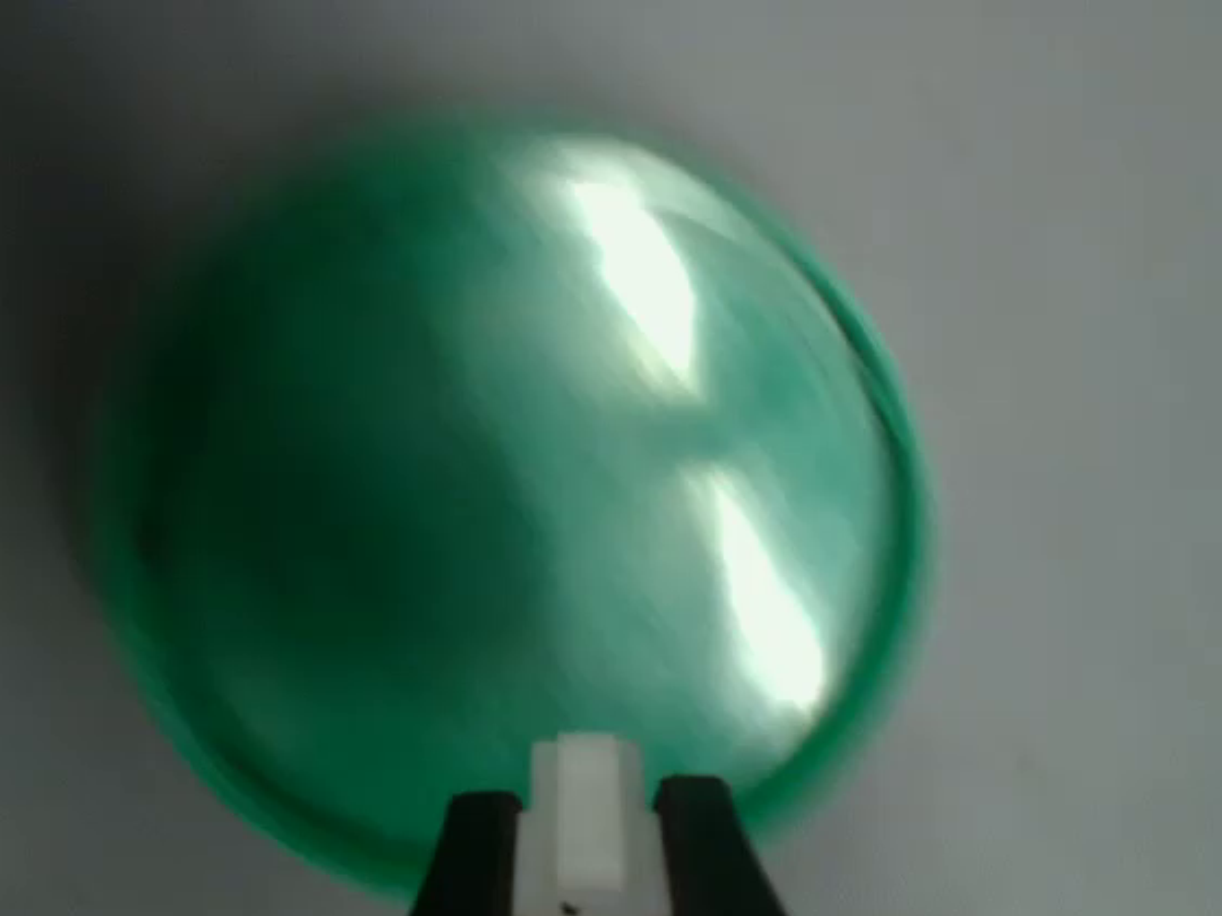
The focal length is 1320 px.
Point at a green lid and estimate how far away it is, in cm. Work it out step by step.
Pixel: (506, 447)
Edges: (97, 563), (903, 411)
Size in pixels = √((903 - 97)² + (563 - 411)²) = 820 px
Physical size ≈ 9.0 cm
Distance from the camera = focal length × physical size / size in pixels = 1320 × 9.0 / 820 = 14.5 cm
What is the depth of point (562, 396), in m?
0.14
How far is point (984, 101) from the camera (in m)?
0.13
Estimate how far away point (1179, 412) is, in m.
0.15
